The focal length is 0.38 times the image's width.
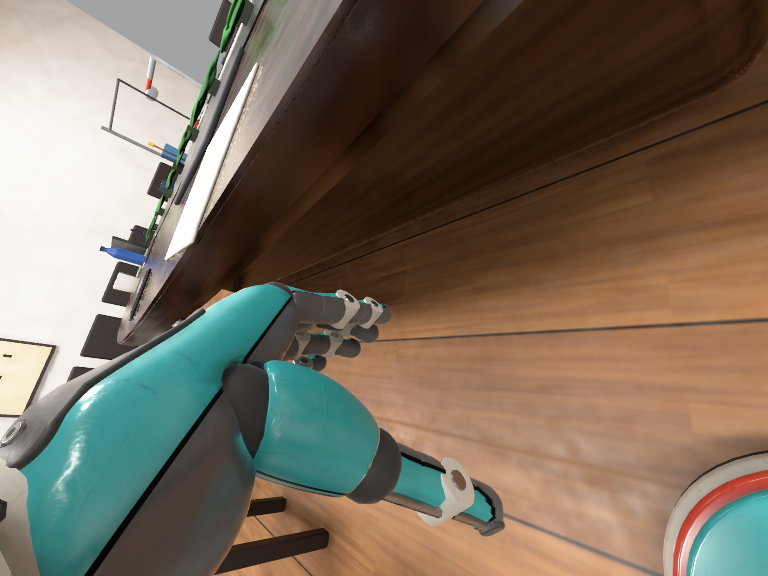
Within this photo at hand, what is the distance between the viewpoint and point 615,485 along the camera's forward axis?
0.592 metres

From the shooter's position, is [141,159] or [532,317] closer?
[532,317]

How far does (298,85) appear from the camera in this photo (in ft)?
0.561

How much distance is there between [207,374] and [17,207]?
18.967 feet

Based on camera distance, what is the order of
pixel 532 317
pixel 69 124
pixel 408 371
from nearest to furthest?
pixel 532 317, pixel 408 371, pixel 69 124

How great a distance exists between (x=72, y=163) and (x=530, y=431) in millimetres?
5935

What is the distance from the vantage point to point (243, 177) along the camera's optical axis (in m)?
0.225

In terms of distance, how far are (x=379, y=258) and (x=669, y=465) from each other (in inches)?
43.01

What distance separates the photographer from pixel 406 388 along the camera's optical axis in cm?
105.2

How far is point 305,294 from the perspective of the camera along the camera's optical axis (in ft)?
0.310

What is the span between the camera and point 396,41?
150 millimetres

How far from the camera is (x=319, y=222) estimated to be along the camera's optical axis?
1231 mm

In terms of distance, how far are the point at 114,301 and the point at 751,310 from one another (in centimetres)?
436.6

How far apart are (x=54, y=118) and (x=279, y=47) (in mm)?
6038

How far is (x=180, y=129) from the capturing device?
506.2cm

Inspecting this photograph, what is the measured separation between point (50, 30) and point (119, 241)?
14.812ft

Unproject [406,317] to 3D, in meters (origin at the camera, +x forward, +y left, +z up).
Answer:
(1.156, -0.083, -0.109)

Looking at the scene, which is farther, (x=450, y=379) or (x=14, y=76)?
(x=14, y=76)

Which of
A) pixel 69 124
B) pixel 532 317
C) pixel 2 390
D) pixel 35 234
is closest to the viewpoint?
pixel 532 317

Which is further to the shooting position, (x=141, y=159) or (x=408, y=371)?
(x=141, y=159)

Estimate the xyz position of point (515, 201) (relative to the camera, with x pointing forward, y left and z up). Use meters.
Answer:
(0.951, -0.400, 0.263)

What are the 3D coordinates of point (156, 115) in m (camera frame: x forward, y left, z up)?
(4.865, 3.538, 2.683)

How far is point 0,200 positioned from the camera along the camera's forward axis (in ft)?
11.988
